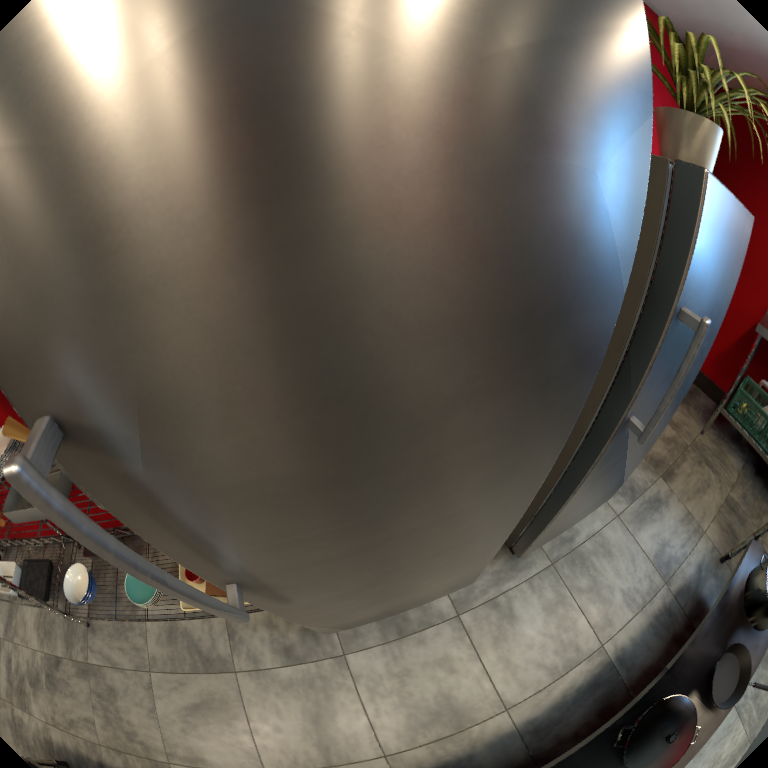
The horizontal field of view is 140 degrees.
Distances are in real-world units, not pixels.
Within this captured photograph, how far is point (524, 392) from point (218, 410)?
10.96 inches

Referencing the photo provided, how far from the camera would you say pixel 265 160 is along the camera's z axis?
0.116 metres

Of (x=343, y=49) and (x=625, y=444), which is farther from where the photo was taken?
(x=625, y=444)

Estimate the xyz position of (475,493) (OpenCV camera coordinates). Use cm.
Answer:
(12.9, 15.4, 41.2)

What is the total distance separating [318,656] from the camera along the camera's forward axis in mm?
841

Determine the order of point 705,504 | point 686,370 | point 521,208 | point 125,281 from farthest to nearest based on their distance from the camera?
point 705,504
point 686,370
point 521,208
point 125,281

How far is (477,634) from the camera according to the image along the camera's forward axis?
34.46 inches

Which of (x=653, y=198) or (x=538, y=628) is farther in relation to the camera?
(x=538, y=628)

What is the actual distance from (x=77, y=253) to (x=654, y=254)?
682 mm

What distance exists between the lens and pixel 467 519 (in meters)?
0.470

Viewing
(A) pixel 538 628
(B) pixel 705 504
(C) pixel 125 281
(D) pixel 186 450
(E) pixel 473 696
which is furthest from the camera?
(B) pixel 705 504

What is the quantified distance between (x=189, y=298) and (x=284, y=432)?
120 mm

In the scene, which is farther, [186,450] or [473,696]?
[473,696]

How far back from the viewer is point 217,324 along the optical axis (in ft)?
0.521

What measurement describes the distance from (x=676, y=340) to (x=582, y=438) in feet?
1.086

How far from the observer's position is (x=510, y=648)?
80.7 centimetres

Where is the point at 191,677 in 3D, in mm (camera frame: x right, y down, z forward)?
(-778, 1186, 691)

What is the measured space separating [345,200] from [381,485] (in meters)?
0.262

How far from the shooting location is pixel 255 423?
8.27 inches

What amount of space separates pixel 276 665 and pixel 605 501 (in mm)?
1559

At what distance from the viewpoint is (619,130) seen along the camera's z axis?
0.479ft

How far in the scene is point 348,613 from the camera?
2.254 feet

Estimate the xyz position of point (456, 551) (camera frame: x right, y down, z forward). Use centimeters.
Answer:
(15.1, 34.9, 58.0)
